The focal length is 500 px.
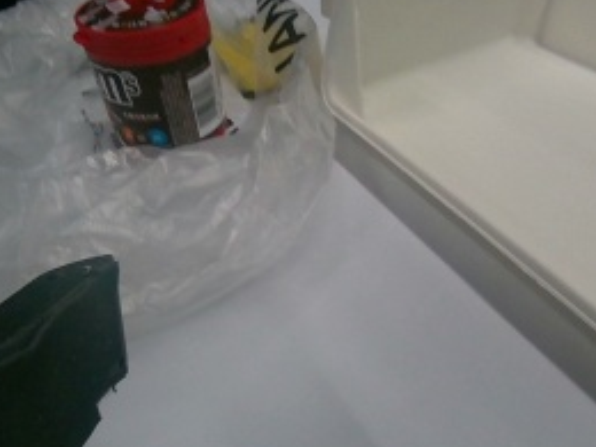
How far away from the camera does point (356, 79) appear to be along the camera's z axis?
10.95 inches

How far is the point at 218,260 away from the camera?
0.591 feet

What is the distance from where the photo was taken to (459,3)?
0.325 metres

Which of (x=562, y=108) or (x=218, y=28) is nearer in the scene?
(x=562, y=108)

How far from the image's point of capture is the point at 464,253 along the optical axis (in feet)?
0.722

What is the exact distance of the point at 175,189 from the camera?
22.1cm

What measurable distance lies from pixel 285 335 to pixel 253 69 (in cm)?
19.7

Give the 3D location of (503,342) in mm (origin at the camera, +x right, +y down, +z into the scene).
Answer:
(80, 47, 189)

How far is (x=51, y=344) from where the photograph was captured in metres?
0.067

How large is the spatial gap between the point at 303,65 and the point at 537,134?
14.1 centimetres

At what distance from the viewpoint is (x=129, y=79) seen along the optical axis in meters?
0.249

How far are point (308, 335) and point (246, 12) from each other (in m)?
0.264

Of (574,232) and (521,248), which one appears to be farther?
(574,232)

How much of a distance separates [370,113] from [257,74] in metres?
0.078

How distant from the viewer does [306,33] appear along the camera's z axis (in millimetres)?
305

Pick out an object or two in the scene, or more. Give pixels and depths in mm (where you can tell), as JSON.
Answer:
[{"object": "empty white bin", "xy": [569, 163], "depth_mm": 262}, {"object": "flattened clear plastic bag", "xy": [65, 198]}, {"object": "red lid", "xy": [152, 37], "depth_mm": 237}]

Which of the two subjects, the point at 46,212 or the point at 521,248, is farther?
the point at 46,212

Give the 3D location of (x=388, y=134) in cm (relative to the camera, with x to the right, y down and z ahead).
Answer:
(5.3, -5.2, 28.9)
